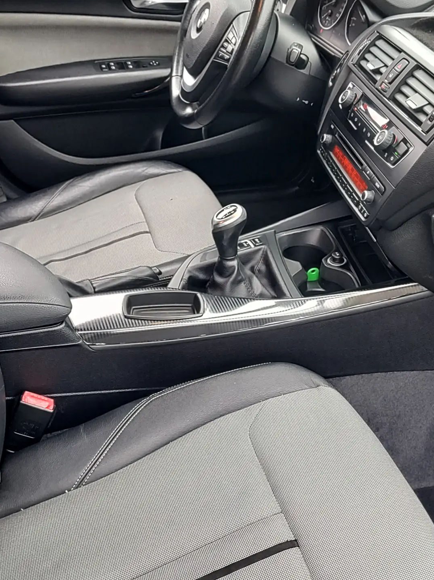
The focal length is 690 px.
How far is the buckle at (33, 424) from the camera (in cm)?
90.8
